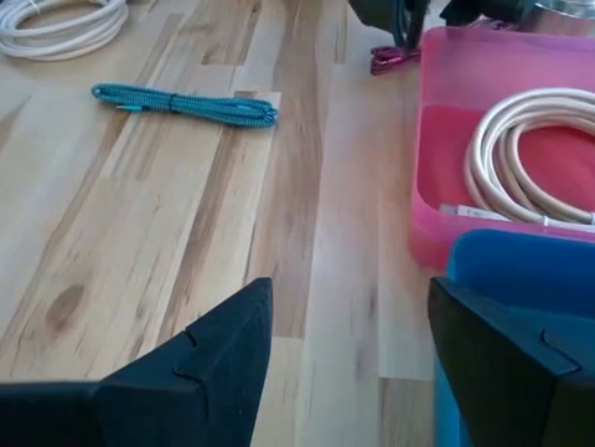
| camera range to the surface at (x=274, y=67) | 15.8in |
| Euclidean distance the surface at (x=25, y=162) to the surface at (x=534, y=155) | 16.4in |
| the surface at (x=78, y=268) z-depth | 11.0in |
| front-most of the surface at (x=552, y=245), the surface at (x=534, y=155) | The surface at (x=552, y=245) |
